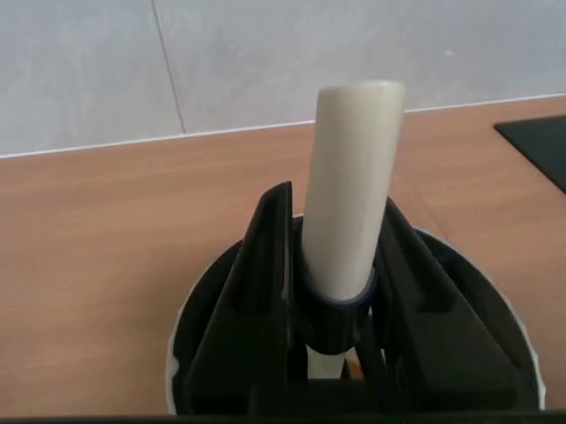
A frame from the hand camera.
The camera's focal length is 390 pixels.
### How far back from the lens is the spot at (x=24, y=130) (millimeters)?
614

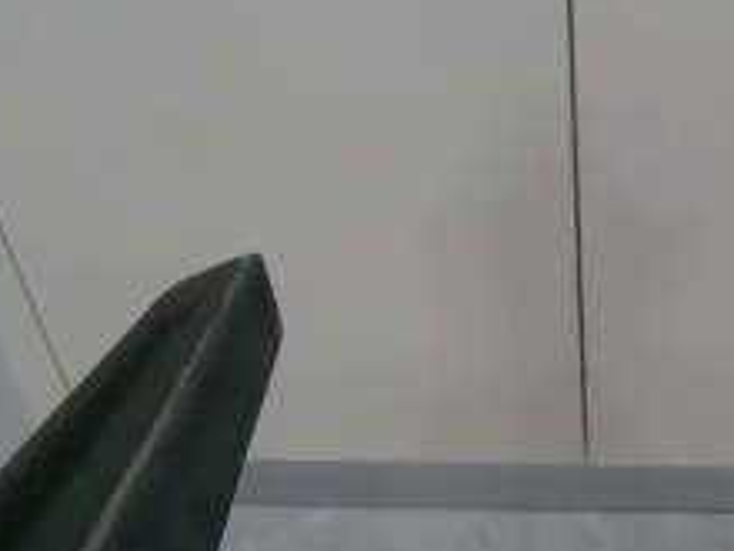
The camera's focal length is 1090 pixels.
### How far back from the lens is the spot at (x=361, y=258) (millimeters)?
801

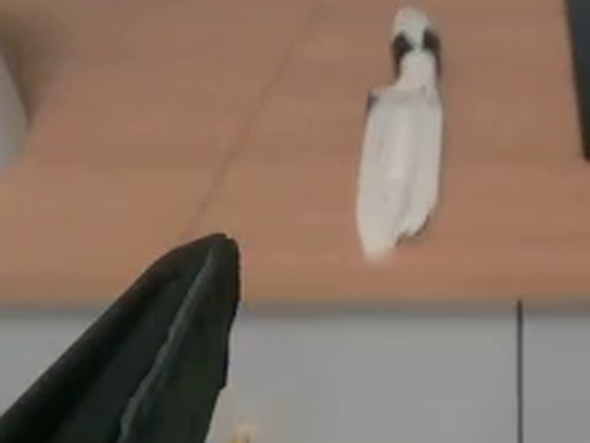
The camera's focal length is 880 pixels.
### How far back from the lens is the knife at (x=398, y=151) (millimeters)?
461

